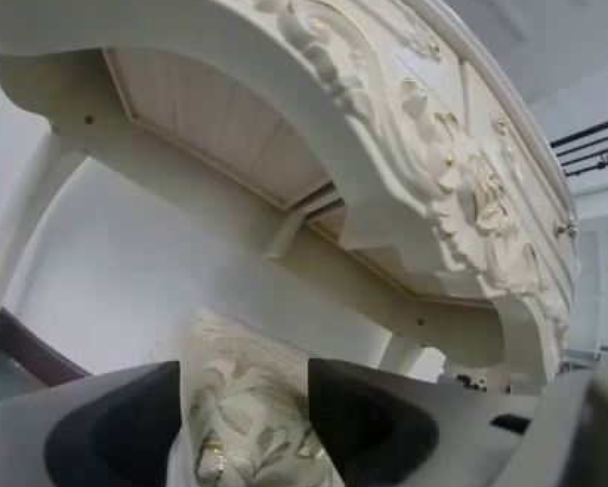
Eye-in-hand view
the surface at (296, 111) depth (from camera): 9.4 cm
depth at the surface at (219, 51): 7.7 cm
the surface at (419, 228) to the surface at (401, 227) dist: 0.8 cm
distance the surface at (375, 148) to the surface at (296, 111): 3.8 cm
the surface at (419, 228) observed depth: 10.3 cm
